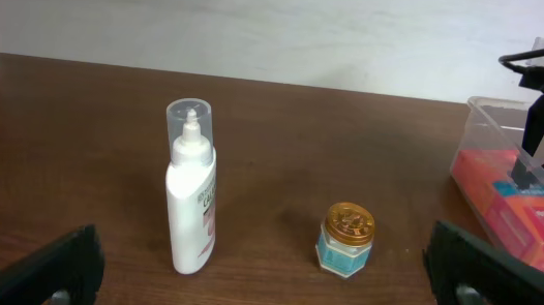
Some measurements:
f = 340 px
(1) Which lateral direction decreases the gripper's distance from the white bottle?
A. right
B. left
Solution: B
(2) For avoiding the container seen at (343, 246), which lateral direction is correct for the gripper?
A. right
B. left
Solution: B
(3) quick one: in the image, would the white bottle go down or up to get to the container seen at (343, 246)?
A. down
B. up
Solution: A
